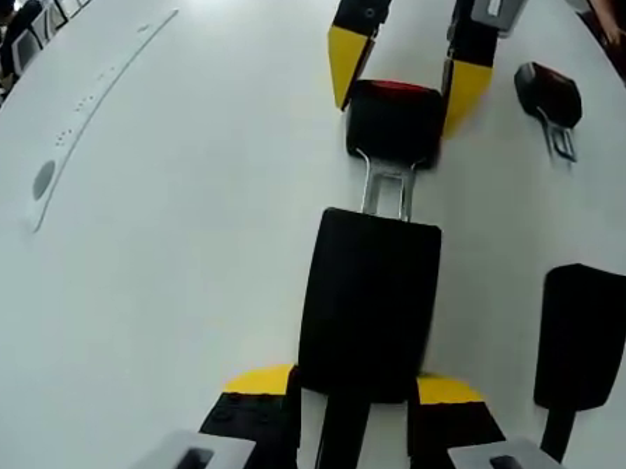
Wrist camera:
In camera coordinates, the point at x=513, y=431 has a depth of 10 cm.
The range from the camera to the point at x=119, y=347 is 13 cm.
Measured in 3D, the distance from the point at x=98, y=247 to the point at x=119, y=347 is 7 cm.
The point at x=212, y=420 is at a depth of 7 cm.
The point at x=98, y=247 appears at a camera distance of 16 cm.
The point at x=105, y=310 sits 14 cm from the camera.
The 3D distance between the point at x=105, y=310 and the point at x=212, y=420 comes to 12 cm.
